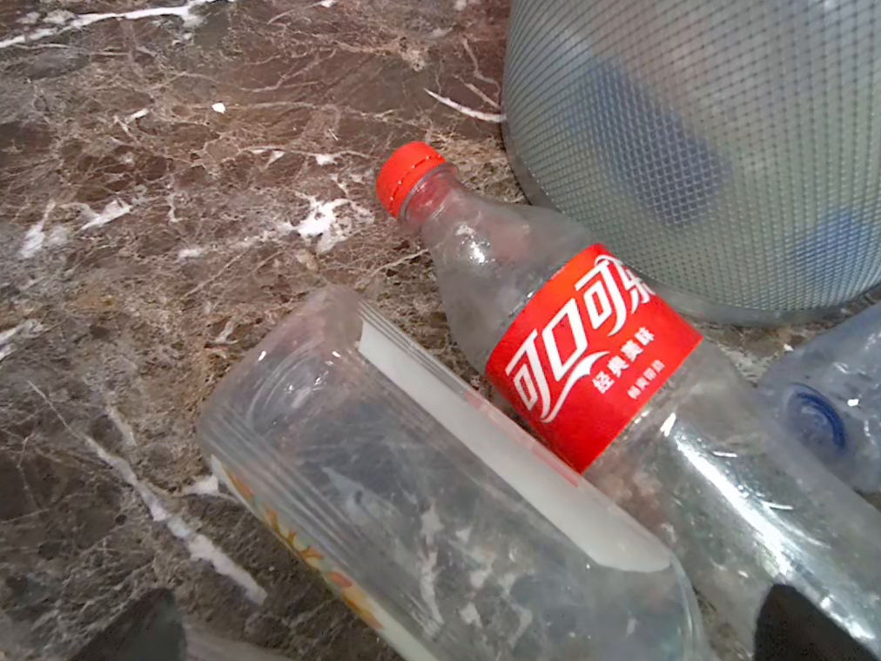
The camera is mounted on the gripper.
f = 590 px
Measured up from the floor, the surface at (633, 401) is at 2.3 inches.
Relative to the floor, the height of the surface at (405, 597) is 2.4 inches.
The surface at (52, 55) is 0.0 inches above the floor.
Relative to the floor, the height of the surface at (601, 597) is 2.4 inches.
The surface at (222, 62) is 0.0 inches above the floor.
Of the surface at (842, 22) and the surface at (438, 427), the surface at (438, 427) is lower.
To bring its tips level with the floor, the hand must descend 4.4 inches.
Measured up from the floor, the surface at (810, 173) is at 3.3 inches.
